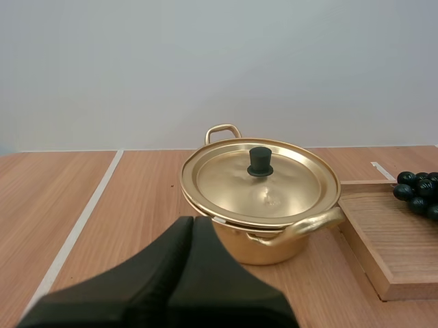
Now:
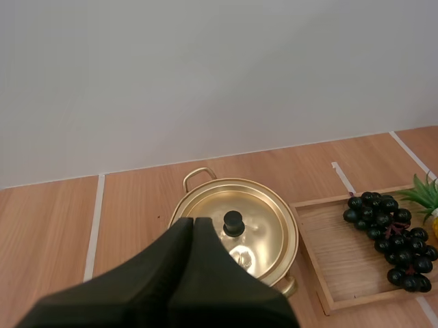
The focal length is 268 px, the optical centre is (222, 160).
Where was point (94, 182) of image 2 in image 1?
[111, 156]
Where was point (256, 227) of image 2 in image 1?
[287, 173]
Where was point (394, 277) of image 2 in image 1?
out of view
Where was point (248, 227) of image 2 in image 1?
[277, 171]
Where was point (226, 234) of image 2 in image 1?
[250, 174]
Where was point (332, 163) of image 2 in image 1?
[372, 162]
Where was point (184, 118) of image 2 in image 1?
[214, 91]
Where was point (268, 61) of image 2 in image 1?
[304, 34]
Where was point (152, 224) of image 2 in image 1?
[163, 191]
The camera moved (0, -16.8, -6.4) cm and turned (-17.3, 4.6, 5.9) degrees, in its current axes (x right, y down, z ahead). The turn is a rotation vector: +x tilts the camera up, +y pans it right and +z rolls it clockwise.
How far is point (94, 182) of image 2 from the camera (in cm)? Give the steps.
In image 1: (111, 156)
Lens distortion: small
With the camera's turn undone = (111, 156) rotated by (17.3, -4.6, -5.9) degrees = (75, 84)
Parallax in y = 84 − 182 = -98 px
Pixels from centre = 84 − 160 = -76 px
Depth = (focal length × move down − pixels from centre × move ahead) ÷ parallax = (268 × (-16.8) − (-76) × (-6.4)) ÷ (-98) = (-4502.4 − 486.4) ÷ (-98) = -4988.8 ÷ (-98) = 50.9 cm
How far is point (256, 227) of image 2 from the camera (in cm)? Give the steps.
In image 1: (287, 173)
Lens distortion: small
With the camera's turn undone = (287, 173) rotated by (17.3, -4.6, -5.9) degrees = (263, 85)
Parallax in y = 85 − 227 = -142 px
Pixels from centre = 85 − 160 = -75 px
Depth = (focal length × move down − pixels from centre × move ahead) ÷ parallax = (268 × (-16.8) − (-75) × (-6.4)) ÷ (-142) = (-4502.4 − 480) ÷ (-142) = -4982.4 ÷ (-142) = 35.1 cm
